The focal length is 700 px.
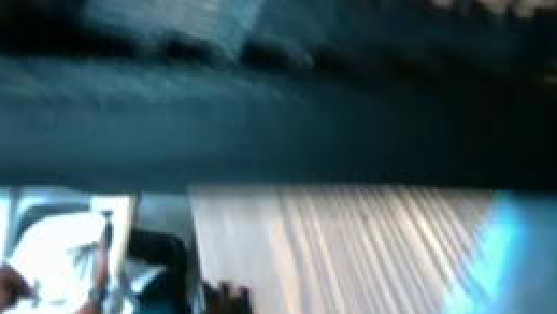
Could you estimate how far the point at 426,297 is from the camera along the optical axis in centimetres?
25.6

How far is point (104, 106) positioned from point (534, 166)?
1.19 inches

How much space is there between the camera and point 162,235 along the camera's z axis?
2.647 metres

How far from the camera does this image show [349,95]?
1.92 inches

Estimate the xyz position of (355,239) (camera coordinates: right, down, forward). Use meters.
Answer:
(0.037, 0.038, 0.326)

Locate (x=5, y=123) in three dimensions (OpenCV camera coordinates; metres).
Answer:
(-0.017, -0.002, 0.049)

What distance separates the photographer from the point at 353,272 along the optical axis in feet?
1.064

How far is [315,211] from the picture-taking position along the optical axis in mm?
383

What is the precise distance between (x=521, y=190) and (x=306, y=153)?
0.016m

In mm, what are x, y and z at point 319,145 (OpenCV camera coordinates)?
(3, -1, 50)

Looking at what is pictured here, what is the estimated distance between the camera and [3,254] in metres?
2.632

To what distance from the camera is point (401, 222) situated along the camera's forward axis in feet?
0.930

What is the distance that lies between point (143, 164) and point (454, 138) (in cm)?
2.1

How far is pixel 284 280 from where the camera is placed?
416 mm

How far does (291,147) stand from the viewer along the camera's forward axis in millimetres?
50

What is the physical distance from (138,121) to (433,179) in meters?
0.021
